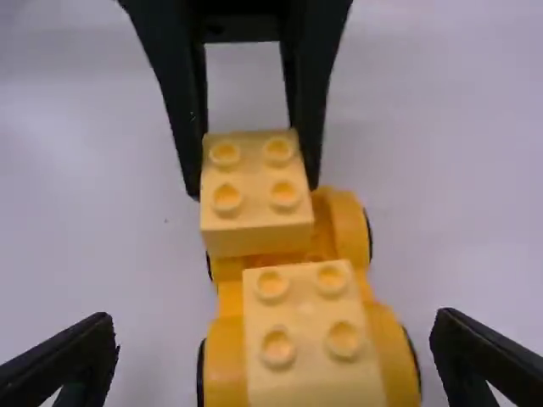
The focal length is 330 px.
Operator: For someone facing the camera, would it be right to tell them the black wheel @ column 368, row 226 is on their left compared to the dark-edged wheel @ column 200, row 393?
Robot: yes
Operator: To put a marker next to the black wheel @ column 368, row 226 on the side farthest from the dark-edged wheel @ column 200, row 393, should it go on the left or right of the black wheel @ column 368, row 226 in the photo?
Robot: right
